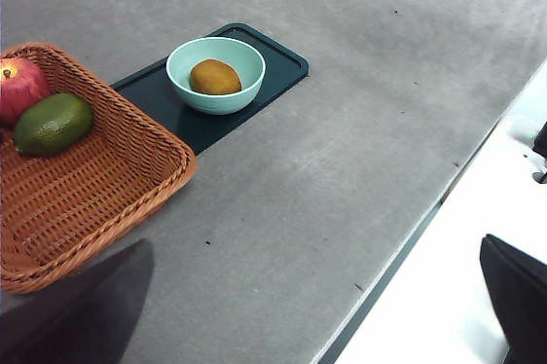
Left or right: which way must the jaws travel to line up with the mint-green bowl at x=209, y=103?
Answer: Left.
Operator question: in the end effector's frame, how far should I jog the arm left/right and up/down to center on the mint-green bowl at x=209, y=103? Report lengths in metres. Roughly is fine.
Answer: 0.13 m to the left, 0.07 m down.
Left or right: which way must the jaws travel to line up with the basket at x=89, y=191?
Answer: Left.
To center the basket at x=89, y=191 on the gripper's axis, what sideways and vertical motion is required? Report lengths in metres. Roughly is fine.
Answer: 0.24 m to the left, 0.14 m down.
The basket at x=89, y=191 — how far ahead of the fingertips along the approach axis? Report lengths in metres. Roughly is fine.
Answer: 0.31 m.
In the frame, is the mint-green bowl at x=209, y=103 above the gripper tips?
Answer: Yes.
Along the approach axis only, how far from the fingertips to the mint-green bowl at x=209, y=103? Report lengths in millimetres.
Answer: 415 mm.
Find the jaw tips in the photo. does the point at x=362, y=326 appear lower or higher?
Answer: Lower.
